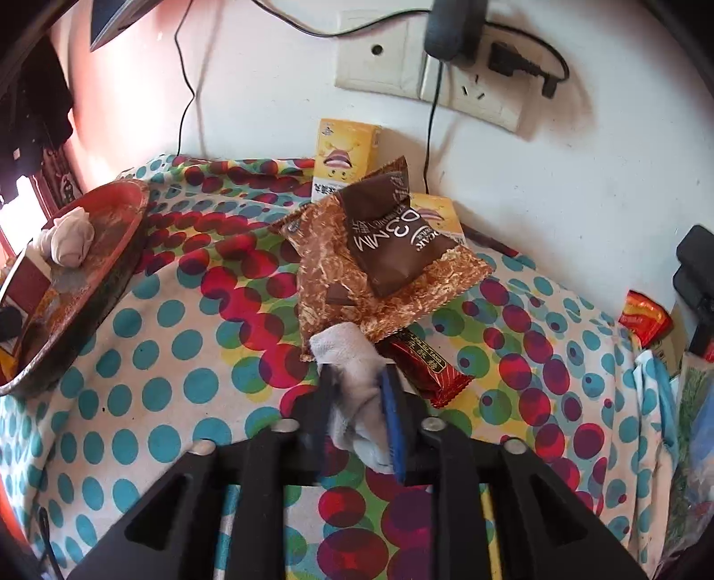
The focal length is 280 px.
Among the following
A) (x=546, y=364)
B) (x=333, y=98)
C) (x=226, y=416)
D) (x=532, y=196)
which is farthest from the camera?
(x=333, y=98)

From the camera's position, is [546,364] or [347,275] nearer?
[347,275]

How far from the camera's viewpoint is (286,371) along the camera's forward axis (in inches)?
6.07

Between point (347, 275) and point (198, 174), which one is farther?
point (198, 174)

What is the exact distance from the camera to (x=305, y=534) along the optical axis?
98 mm

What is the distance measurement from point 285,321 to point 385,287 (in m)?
0.07

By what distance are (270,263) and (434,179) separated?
0.17 metres

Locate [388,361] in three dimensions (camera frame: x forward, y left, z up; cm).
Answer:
(11.6, -1.4, -2.5)

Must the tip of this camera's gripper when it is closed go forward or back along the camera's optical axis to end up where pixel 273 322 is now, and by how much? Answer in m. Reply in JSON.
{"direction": "forward", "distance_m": 0.046}

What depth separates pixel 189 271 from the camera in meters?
0.18

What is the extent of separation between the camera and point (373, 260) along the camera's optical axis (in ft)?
0.48

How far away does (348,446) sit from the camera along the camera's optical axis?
11.0 cm

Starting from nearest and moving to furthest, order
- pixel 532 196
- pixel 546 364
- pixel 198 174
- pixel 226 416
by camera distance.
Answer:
pixel 226 416, pixel 546 364, pixel 532 196, pixel 198 174

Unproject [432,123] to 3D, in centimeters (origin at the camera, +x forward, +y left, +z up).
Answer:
(19.3, -6.5, 15.5)

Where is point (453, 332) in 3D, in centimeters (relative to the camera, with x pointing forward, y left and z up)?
(18.0, -6.6, -2.0)

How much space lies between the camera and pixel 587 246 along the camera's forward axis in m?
0.19

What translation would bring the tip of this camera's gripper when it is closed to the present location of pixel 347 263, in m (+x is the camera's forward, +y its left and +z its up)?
(0.012, 0.006, 0.057)

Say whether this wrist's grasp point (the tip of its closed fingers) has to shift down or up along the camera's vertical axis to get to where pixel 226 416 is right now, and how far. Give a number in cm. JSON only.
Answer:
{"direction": "down", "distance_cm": 2.7}

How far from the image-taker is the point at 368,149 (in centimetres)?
20.6

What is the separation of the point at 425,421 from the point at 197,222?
271mm

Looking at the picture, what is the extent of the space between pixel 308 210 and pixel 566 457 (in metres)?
0.23

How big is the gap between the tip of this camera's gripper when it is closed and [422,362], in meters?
0.04

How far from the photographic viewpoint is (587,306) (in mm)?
208

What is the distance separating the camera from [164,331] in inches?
6.36

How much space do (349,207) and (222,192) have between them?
8.22 inches

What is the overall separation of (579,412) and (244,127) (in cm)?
45.8

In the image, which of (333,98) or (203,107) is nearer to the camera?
(333,98)
